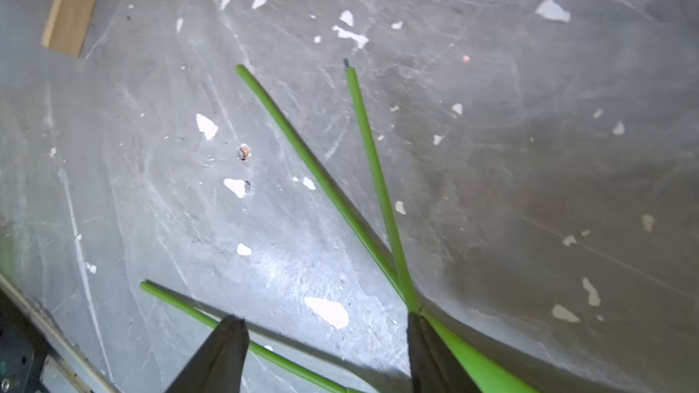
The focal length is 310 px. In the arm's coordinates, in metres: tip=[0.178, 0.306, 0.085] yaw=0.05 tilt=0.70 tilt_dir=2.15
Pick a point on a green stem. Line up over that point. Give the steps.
Green stem: at (386, 208)
Going straight down, the gripper lands at: (378, 275)
Offset right in the picture ≈ 0.006 m
Offset up in the picture ≈ 0.033 m
Picture right, in the arm's axes = (cos(yaw), sin(yaw)) = (cos(0.05), sin(0.05)) = (0.999, 0.050)
Picture up, in the arm's axes = (-sin(yaw), cos(yaw)) = (-0.050, 0.999)
Move = offset right × picture right + offset up × picture up = 0.006 × (0.999, 0.050) + 0.033 × (-0.050, 0.999) = (0.004, 0.033) m
Goal = tip + move = (0.178, 0.306) + (0.004, 0.033) = (0.182, 0.339) m
Length of the move = √(0.004² + 0.033²) = 0.033 m
Lined up to begin with (within 0.02 m)? 0.033 ≥ 0.02, so no
